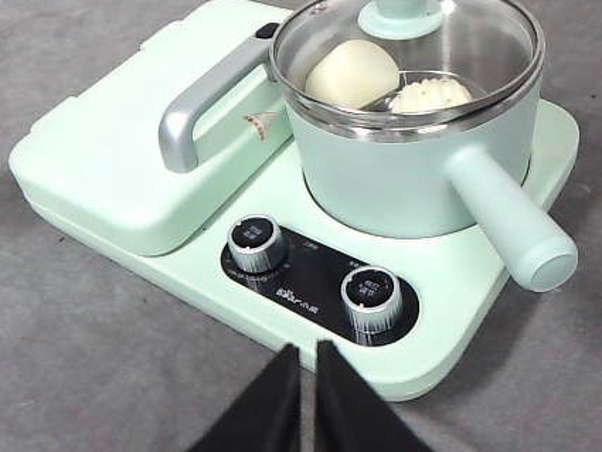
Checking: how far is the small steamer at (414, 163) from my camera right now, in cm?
About 34.8 centimetres

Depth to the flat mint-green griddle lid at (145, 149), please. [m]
About 0.441 metres

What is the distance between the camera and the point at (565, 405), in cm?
About 36.5 centimetres

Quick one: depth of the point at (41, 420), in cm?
About 41.5 centimetres

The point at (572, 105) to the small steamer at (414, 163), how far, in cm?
About 25.6 centimetres

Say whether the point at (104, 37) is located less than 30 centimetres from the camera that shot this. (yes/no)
No

